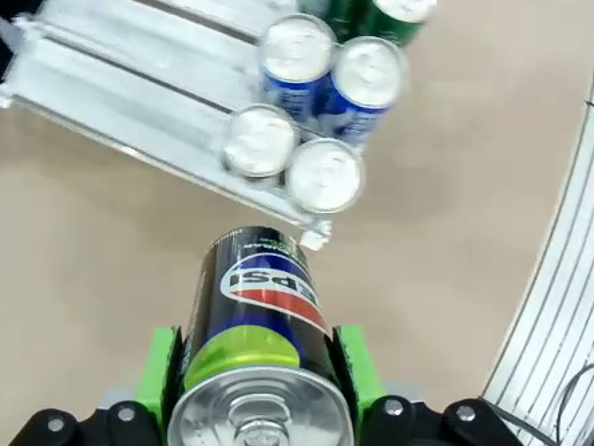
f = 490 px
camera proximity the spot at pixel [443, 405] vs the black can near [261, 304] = black can near [261, 304]
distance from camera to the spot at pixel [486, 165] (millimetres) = 462
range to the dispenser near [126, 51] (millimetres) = 441
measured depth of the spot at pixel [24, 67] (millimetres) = 434
